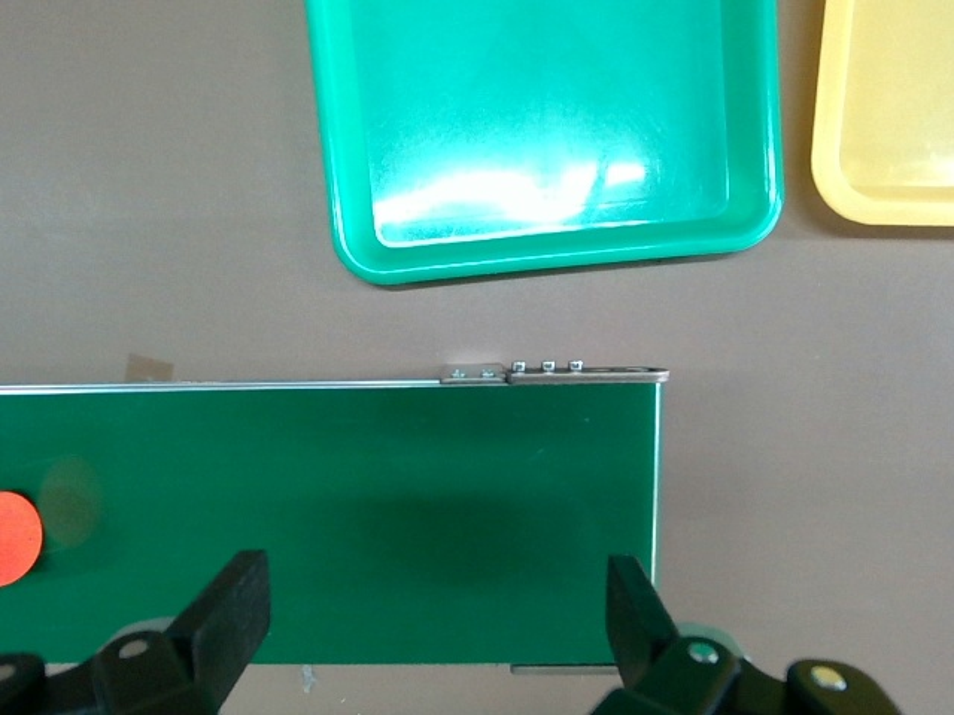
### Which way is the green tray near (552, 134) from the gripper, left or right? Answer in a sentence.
From the hand's current position, the green tray near (552, 134) is to the right.

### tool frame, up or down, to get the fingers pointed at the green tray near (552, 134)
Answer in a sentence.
To aim directly at the green tray near (552, 134), the end effector must shift, in its own frame, up.

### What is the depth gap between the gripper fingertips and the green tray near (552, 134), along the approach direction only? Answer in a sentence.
The gripper's remaining advance to be level with the green tray near (552, 134) is 19.5 cm.

